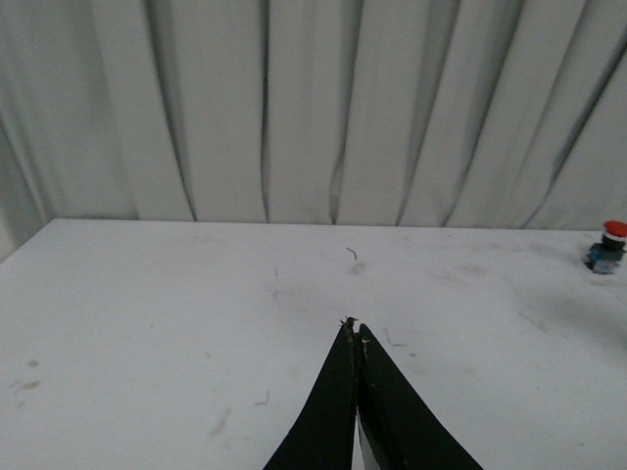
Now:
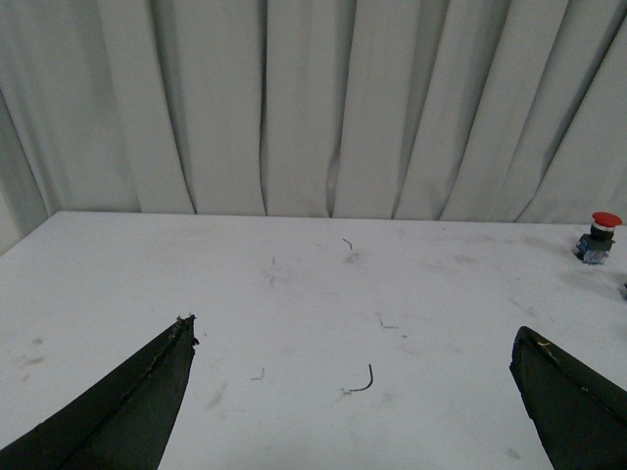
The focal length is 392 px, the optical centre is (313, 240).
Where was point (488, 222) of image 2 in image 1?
[495, 229]
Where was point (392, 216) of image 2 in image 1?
[397, 223]
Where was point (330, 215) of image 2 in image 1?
[334, 222]
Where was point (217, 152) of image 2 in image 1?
[218, 159]
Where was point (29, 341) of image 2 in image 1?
[24, 363]
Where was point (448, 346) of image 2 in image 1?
[458, 365]
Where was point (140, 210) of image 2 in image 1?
[138, 217]
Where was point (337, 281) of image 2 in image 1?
[342, 294]
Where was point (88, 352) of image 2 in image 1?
[86, 374]
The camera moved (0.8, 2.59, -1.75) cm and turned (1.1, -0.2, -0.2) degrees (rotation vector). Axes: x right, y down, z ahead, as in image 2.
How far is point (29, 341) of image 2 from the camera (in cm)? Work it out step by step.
Same point in image 1: (24, 363)
Lens distortion: small
Corrected for the turn = (24, 363) rotated by (-1.1, 0.2, 0.2) degrees = (24, 370)
Parallax in y = 370 - 341 = 29 px
Pixels from centre = 370 - 240 = 130 px
Depth = (focal length * move down - pixels from centre * move ahead) / parallax = (392 * 2.59 - 130 * (-1.75)) / 29 = (1015.28 - (-227.5)) / 29 = 1242.78 / 29 = 42.9 cm
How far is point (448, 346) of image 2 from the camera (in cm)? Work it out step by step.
Same point in image 1: (458, 365)
Lens distortion: small
Corrected for the turn = (458, 365) rotated by (-1.1, 0.2, 0.2) degrees = (460, 374)
Parallax in y = 374 - 346 = 28 px
Pixels from centre = 374 - 240 = 134 px
Depth = (focal length * move down - pixels from centre * move ahead) / parallax = (392 * 2.59 - 134 * (-1.75)) / 28 = (1015.28 - (-234.5)) / 28 = 1249.78 / 28 = 44.6 cm
